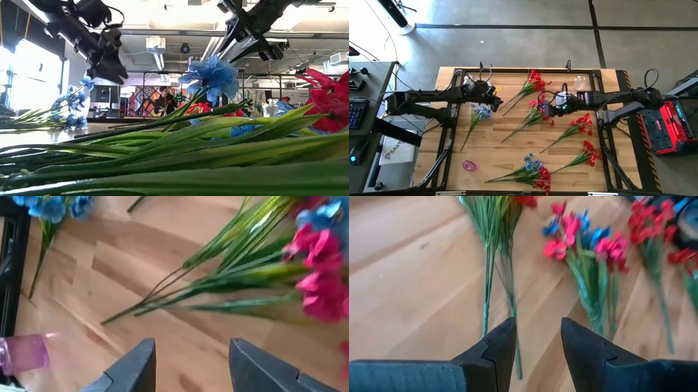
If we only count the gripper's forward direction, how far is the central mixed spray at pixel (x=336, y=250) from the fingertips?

Around 8.3 centimetres forward.

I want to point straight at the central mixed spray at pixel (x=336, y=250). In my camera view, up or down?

Looks like up.

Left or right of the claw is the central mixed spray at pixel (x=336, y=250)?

Right, I think.

